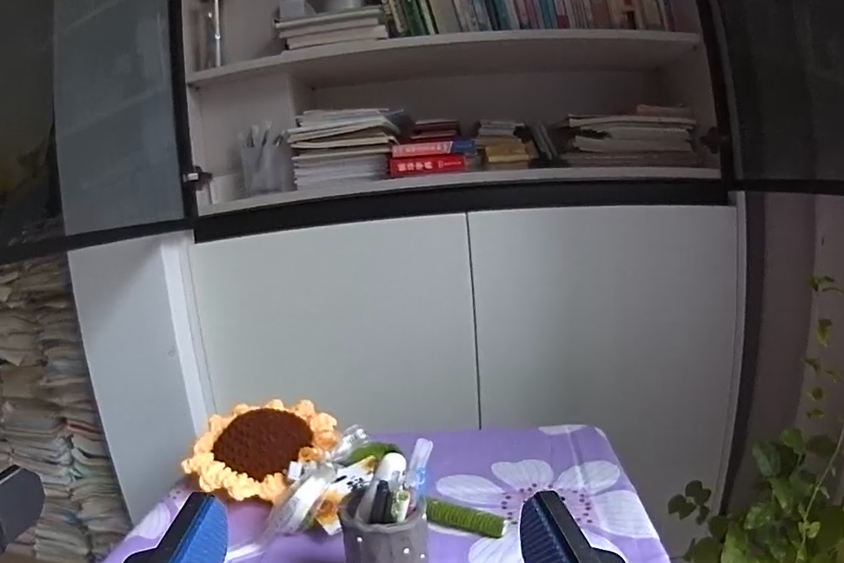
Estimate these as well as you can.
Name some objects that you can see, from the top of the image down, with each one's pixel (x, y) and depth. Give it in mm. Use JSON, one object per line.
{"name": "paper stack", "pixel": [362, 23], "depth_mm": 847}
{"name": "paper stack", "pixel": [650, 135], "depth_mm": 900}
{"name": "paper stack", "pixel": [328, 146], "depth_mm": 935}
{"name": "red book", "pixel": [440, 163], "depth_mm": 883}
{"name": "crochet sunflower", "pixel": [245, 453], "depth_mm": 634}

